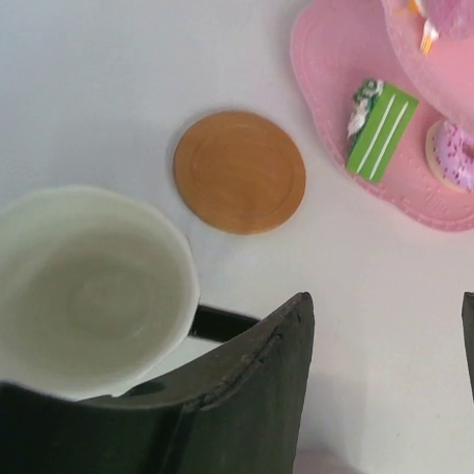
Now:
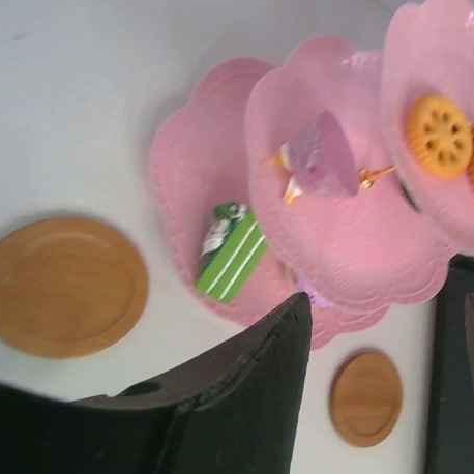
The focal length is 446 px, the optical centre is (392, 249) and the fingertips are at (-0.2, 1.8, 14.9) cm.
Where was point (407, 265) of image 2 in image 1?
out of view
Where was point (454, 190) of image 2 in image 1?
out of view
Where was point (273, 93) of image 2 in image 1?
out of view
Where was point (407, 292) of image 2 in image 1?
out of view
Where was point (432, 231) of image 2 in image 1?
out of view
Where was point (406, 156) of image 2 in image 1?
out of view
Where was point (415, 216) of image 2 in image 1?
out of view
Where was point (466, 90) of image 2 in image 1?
out of view
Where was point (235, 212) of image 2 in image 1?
[373, 88]
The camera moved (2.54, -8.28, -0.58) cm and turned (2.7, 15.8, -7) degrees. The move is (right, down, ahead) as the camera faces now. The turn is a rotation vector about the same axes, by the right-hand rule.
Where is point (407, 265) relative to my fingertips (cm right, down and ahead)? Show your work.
In image 1: out of view, so can't triangulate
Depth ≈ 34.5 cm
Right of the camera = (x - centre x) · depth / focal length = (407 - 392) · 34.5 / 446 = 1.2 cm
Down from the camera = (y - centre y) · depth / focal length = (265 - 249) · 34.5 / 446 = 1.2 cm
From the fingertips = (right, down, depth) - fingertips = (1.2, 1.2, 34.5) - (-0.2, 1.8, 14.9) = (1.4, -0.6, 19.6) cm
Between the fingers? no
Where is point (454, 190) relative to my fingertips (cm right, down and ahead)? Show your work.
In image 1: out of view, so can't triangulate
Depth ≈ 24.5 cm
Right of the camera = (x - centre x) · depth / focal length = (454 - 392) · 24.5 / 446 = 3.4 cm
Down from the camera = (y - centre y) · depth / focal length = (190 - 249) · 24.5 / 446 = -3.2 cm
From the fingertips = (right, down, depth) - fingertips = (3.4, -3.2, 24.5) - (-0.2, 1.8, 14.9) = (3.6, -5.0, 9.6) cm
Between the fingers? no
